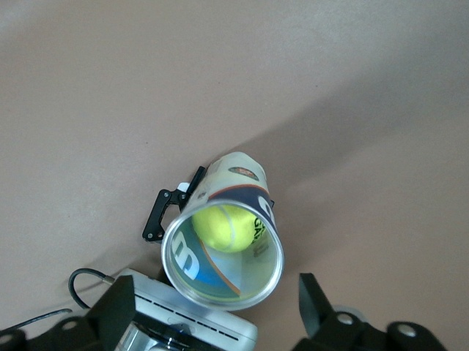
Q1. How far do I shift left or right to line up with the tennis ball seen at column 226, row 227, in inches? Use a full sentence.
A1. In the left-right direction, the tennis ball seen at column 226, row 227 is displaced from the claw by 0.1 inches right.

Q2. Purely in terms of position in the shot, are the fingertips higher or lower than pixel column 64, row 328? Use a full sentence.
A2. The fingertips are higher in the shot.

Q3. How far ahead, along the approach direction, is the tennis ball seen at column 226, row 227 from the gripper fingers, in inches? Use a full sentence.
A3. For the fingertips to be even with the tennis ball seen at column 226, row 227, the arm must advance 3.1 inches.

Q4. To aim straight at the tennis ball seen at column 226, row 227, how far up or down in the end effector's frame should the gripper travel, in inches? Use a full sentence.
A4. Seen from the wrist camera, the tennis ball seen at column 226, row 227 sits off the gripper axis vertically, at 0.3 inches up.

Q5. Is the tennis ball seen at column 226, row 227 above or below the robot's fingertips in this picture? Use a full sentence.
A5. In the picture, the tennis ball seen at column 226, row 227 is above the robot's fingertips.

